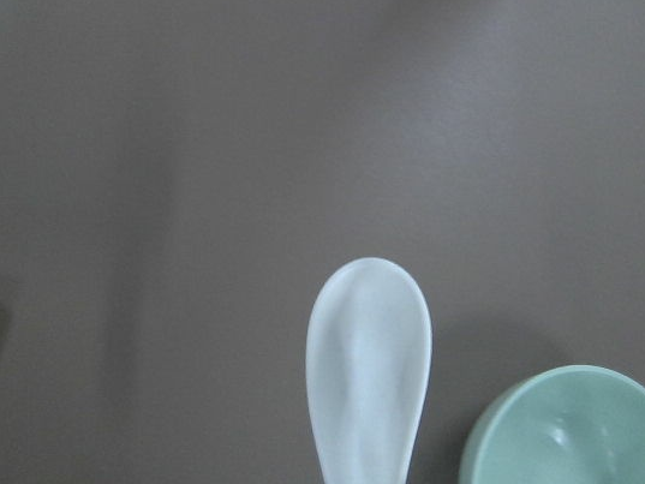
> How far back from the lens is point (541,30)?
0.413 m.
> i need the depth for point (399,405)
0.189 m.
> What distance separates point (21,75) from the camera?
0.326 m.
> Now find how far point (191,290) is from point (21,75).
0.162 m.
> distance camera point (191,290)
0.321 m.
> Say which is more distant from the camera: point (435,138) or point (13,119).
Point (435,138).
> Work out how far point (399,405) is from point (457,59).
0.283 m.
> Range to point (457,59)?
0.392 m.
